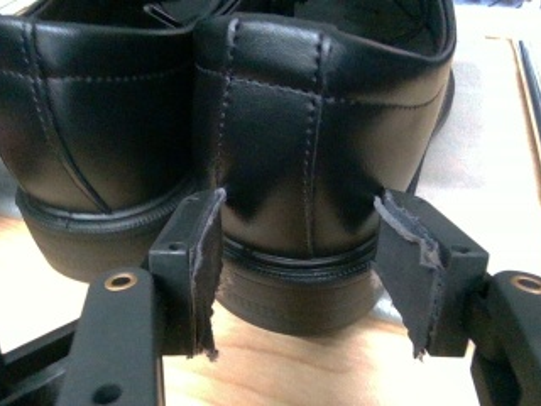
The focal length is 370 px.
Find the depth of the spot at pixel (176, 237). Use cm. Reply in plain English.
Looks like 7.5 centimeters.

Depth to the spot at pixel (286, 93), please. Use cm. Reply in plain English.
It's roughly 8.1 centimeters from the lens.

Along the viewing direction, how far away is the spot at pixel (460, 70) in cm? Reply in plain English.
The camera is 26.2 centimeters from the spot at pixel (460, 70).

Any idea how far the spot at pixel (276, 186) is from the spot at pixel (48, 75) in cm? Reply in plain English.
I'd say 6.3 centimeters.

Report the depth value at the spot at pixel (48, 75). Use cm. Reply in plain English.
The spot at pixel (48, 75) sits about 8.9 centimeters away.

Quick one: depth of the spot at pixel (350, 351) in cm? Reply in plain English.
It's roughly 14.4 centimeters from the lens.

